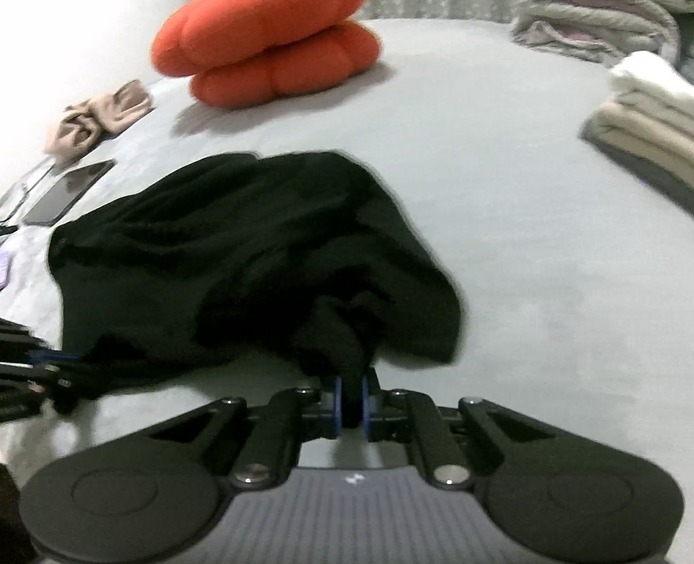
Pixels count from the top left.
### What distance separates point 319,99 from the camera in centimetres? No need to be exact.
47 cm, roughly.

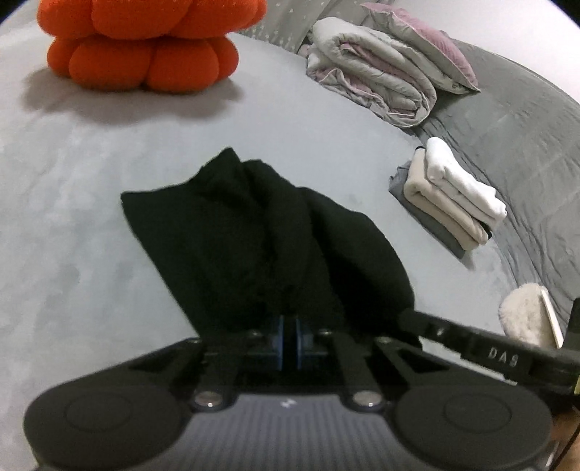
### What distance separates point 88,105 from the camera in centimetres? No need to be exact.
24 cm, roughly.

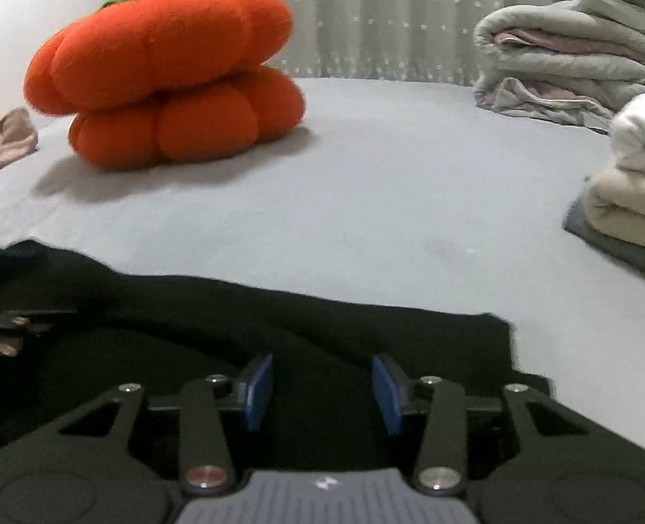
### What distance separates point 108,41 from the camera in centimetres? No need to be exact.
33 cm, roughly.

